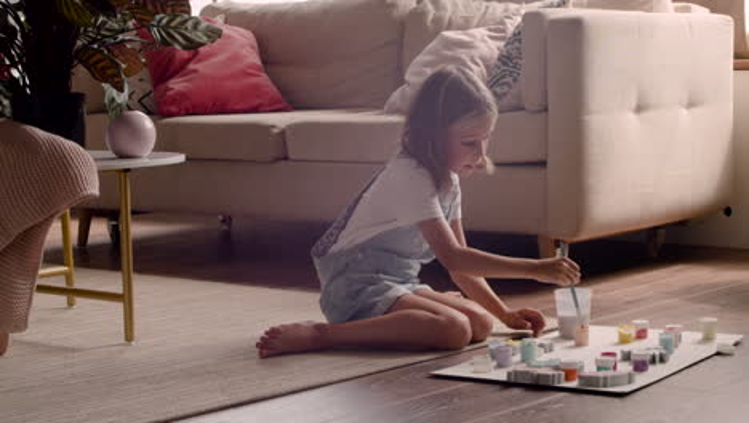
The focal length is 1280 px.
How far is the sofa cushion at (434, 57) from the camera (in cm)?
371.7
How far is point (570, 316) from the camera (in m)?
2.59
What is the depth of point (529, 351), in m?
2.37
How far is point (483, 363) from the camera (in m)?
2.33
